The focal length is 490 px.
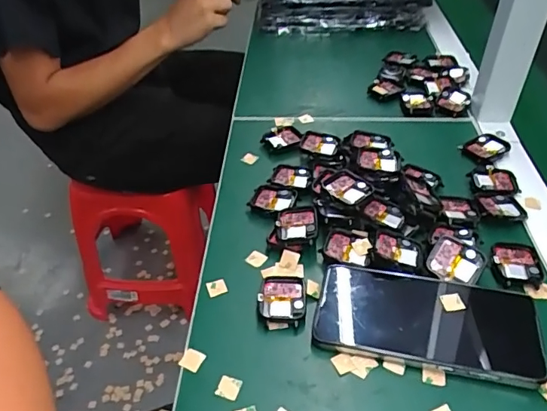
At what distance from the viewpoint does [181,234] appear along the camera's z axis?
42.67 inches

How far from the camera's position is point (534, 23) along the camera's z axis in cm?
51.3

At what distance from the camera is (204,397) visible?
13.42 inches

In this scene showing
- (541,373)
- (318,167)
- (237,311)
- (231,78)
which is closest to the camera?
(541,373)

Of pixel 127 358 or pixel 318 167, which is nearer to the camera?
pixel 318 167

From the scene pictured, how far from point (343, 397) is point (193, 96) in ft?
2.268

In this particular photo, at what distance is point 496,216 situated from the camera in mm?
454

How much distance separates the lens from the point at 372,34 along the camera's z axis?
825 millimetres

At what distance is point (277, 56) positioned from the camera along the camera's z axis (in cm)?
82.2

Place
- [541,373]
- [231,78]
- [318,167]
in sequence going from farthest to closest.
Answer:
[231,78], [318,167], [541,373]

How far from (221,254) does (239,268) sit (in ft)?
0.073

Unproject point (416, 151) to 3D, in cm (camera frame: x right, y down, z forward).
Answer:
(17.6, -6.7, 59.8)

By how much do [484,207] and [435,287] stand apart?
0.118 meters

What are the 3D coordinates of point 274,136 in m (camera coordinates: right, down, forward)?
(0.001, -0.080, 0.565)

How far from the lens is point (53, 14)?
2.436ft

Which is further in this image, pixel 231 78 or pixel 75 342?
pixel 75 342

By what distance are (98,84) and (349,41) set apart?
426 mm

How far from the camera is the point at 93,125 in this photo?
0.883 m

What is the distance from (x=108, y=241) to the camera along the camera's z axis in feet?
4.862

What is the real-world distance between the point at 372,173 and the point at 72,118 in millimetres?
573

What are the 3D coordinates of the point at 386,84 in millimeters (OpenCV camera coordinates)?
(154, -166, 661)

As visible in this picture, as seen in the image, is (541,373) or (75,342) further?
(75,342)

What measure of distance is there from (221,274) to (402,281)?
0.154 metres
